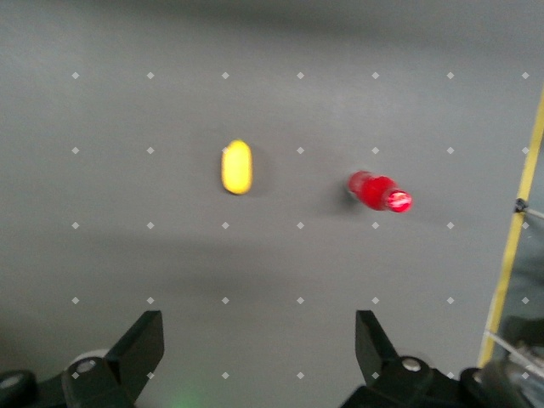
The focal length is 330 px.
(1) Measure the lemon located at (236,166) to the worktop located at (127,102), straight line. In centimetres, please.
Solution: 21.6
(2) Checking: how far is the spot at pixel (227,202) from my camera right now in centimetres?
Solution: 57.1
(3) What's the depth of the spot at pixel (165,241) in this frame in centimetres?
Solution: 58.0
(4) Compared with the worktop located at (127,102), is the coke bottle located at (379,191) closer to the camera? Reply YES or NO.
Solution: YES
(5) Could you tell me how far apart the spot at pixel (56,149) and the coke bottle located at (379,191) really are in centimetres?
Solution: 52.6
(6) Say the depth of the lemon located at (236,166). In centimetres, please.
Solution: 51.4
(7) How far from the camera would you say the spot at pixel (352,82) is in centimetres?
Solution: 54.2
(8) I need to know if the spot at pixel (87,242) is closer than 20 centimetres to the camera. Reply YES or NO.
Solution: NO
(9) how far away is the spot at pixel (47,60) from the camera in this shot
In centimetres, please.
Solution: 52.4
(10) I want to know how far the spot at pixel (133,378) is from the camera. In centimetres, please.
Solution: 11.2
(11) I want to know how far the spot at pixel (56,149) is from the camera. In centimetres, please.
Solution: 54.8
